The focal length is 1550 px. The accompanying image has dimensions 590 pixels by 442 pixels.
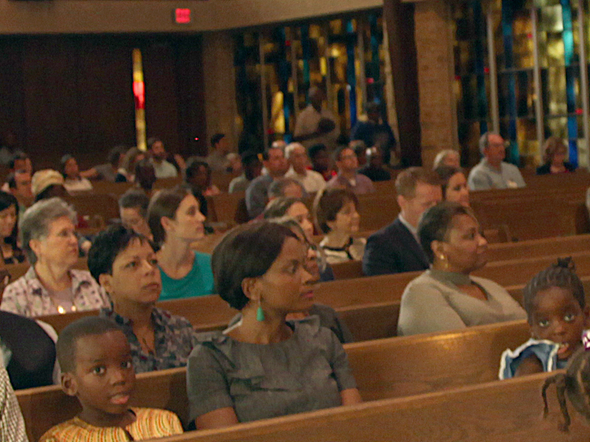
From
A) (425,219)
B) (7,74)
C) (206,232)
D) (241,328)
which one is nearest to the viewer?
(241,328)

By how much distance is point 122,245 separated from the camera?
413 cm

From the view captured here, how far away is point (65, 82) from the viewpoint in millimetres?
18950

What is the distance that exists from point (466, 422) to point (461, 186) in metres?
4.54

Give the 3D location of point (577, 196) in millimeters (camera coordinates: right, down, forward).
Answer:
(1928, -169, 10596)

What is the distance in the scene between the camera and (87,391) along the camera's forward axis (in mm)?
3406

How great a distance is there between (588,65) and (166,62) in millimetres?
6320

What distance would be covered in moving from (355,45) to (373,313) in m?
12.4

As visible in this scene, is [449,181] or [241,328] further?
[449,181]

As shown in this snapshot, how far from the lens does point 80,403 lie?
3.65 m

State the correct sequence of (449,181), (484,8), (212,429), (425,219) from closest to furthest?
(212,429) → (425,219) → (449,181) → (484,8)

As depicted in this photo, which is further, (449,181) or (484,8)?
(484,8)

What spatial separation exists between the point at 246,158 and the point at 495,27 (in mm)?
3795

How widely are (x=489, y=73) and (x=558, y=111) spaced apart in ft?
2.99

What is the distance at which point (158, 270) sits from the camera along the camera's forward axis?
14.6ft

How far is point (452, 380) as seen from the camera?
14.5 feet

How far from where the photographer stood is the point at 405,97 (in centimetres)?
1583

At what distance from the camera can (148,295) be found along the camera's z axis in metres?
4.17

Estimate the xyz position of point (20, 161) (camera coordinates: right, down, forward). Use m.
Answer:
(-1.96, -0.42, 11.19)

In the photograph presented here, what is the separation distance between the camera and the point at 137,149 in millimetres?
14808

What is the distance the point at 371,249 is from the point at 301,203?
0.36 m

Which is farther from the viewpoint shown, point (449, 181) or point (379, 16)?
point (379, 16)

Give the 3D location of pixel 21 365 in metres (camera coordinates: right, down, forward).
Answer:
(-0.72, 0.38, 4.08)
